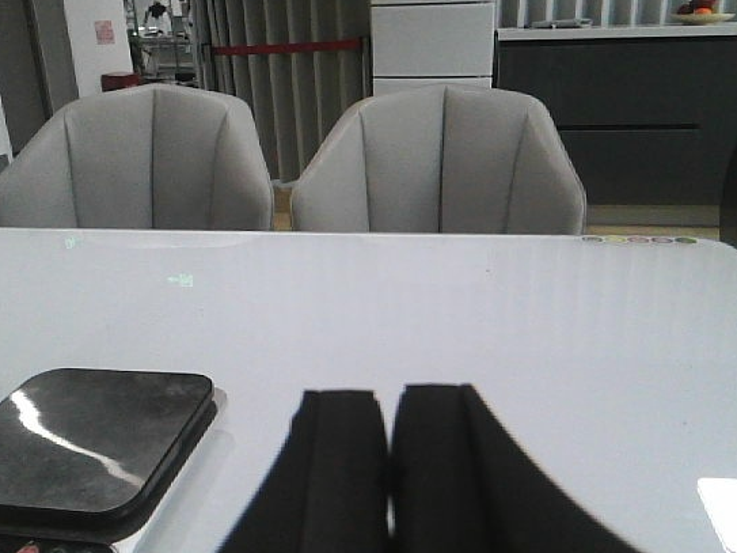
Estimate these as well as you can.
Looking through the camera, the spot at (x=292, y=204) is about 111.1 cm away.
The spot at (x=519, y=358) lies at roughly 56.8 cm from the camera.
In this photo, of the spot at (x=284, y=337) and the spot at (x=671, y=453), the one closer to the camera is the spot at (x=671, y=453).
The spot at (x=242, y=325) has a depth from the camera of 64.5 cm.
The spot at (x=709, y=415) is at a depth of 48.3 cm.
